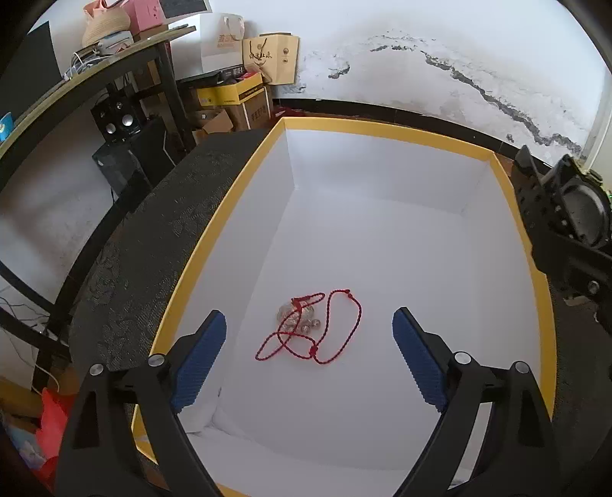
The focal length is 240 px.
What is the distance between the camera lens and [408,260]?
23.4 cm

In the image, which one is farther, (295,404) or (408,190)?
(408,190)

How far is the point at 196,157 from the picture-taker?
1.282 ft

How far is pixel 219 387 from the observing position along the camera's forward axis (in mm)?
170

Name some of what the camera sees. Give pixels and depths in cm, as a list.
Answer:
- silver pendant [306,328]: 20.1 cm

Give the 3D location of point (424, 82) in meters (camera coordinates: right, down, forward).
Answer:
(0.702, -0.985, 1.002)

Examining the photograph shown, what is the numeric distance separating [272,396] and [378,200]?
25.0 centimetres

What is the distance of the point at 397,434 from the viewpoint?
0.140m

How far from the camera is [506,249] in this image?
15.5cm

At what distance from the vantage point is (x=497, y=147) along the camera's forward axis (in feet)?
3.566

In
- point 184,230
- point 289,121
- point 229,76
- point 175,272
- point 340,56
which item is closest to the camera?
point 289,121

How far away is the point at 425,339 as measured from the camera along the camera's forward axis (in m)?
0.079

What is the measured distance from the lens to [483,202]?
202 millimetres

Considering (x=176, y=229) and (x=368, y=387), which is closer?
(x=368, y=387)

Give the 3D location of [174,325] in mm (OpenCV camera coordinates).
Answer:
(-76, 44, 114)

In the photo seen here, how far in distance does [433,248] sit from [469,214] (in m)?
0.073

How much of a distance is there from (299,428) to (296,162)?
27.8 centimetres

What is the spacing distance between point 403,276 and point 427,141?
14.4 cm
